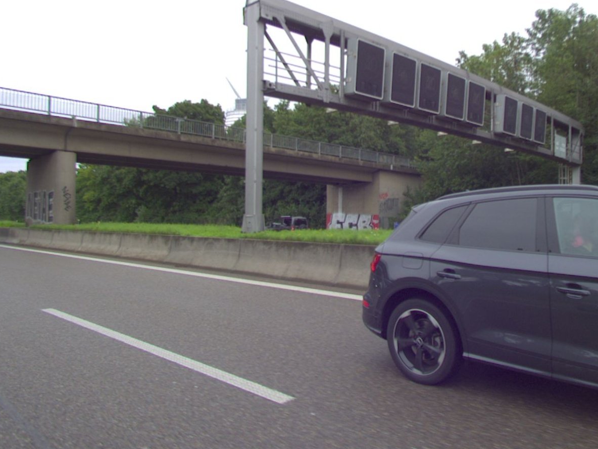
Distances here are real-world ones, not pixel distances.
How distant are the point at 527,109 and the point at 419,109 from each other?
9509 millimetres

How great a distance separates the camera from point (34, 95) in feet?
89.4

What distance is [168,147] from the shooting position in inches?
1301

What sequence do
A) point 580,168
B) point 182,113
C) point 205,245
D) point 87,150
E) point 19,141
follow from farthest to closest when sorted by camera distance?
point 182,113, point 580,168, point 87,150, point 19,141, point 205,245

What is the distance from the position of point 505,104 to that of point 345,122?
38767 millimetres

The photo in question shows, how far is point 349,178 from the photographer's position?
144 feet

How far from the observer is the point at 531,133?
1013 inches

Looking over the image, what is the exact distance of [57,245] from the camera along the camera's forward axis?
883 inches

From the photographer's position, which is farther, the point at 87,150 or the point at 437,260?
the point at 87,150

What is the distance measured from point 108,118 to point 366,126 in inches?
1237

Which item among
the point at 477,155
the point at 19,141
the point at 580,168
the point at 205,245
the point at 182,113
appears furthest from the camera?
the point at 182,113

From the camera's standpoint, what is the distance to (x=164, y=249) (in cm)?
1543

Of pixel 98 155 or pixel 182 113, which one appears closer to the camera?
pixel 98 155

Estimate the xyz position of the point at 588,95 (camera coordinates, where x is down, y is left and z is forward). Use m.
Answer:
(-10.42, -24.03, 38.94)

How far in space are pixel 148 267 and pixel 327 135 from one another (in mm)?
40868

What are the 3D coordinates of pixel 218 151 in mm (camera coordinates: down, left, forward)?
(-4818, 5349, 35028)

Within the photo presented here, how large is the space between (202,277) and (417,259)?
8.44 m

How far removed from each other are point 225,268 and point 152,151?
21.9 m

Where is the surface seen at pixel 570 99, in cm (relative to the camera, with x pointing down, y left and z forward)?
(-860, -1936, 3352)

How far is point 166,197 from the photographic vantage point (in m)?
79.7

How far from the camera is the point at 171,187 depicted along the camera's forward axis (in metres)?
73.1

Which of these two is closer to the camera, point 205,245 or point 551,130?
point 205,245

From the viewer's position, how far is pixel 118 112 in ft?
98.7
